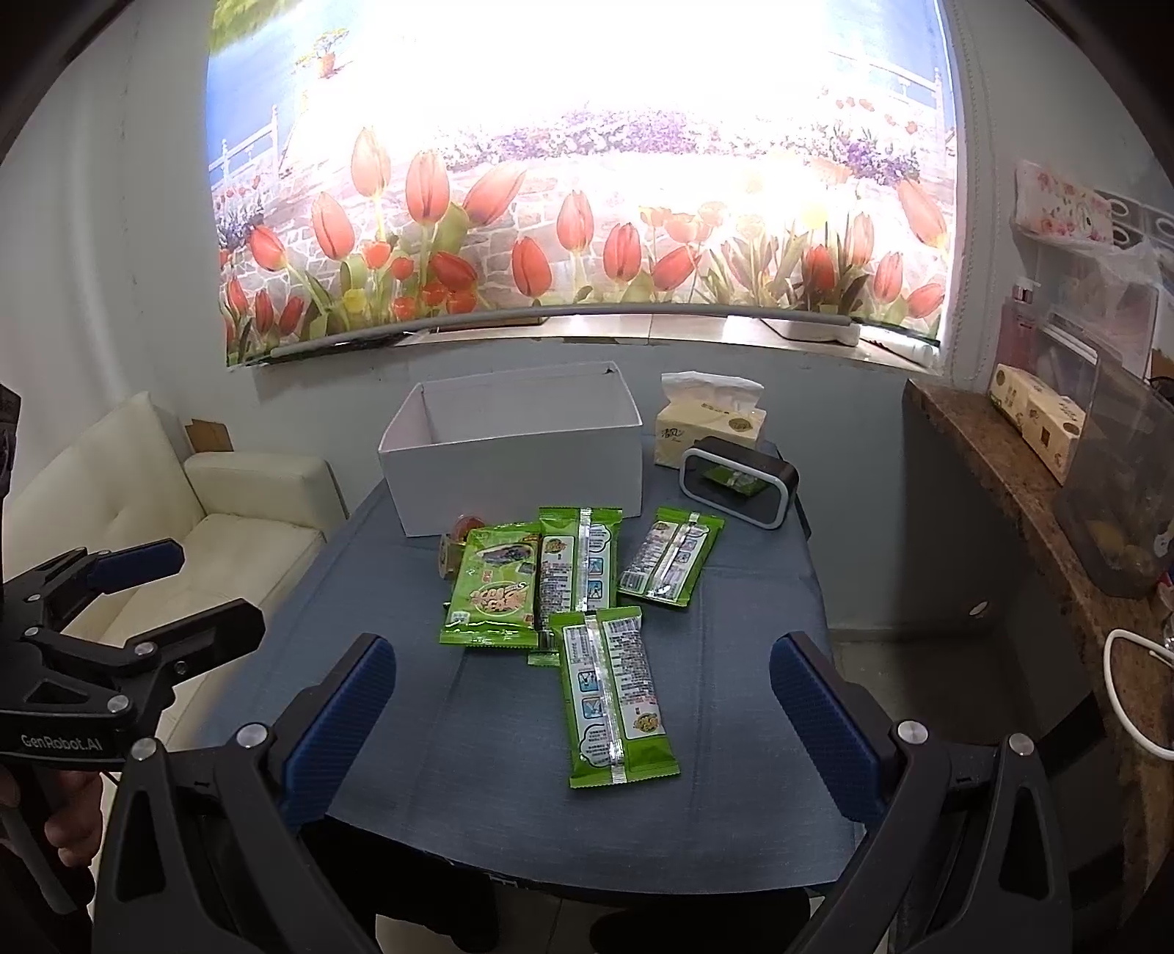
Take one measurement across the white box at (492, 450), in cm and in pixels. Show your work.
True size ≈ 28.1 cm
Edges: (380, 461), (641, 436)
Size in the image = √((641 − 380)² + (461 − 436)²) = 262 px
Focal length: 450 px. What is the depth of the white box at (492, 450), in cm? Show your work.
Depth = focal length × true size / size in the image = 450 × 28.1 / 262 = 48.3 cm
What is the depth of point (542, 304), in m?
0.675
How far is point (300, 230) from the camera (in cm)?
59.3
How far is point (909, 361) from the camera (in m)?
0.631
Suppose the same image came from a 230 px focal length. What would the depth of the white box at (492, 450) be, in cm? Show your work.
Depth = focal length × true size / size in the image = 230 × 28.1 / 262 = 24.7 cm
